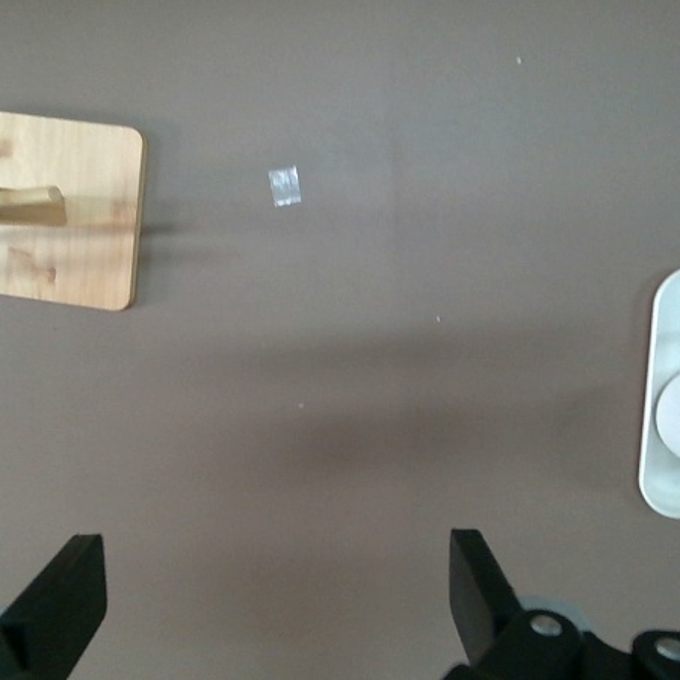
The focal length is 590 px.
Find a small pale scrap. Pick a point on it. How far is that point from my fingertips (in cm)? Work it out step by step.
Where the fingertips would meet: pixel (280, 545), depth ≈ 16.4 cm
Small pale scrap: pixel (284, 185), depth ≈ 50.3 cm
Ahead = object depth - fingertip depth = 50.3 - 16.4 = 33.9 cm
Right of the fingertips ≈ -1.8 cm
Down from the fingertips ≈ -18.1 cm
Total distance = sqrt(ahead^2 + right^2 + down^2) = sqrt(33.9^2 + (-1.8)^2 + (-18.1)^2) = 38.5 cm
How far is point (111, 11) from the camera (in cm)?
49.6
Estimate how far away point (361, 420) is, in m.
0.527
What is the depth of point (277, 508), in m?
0.546
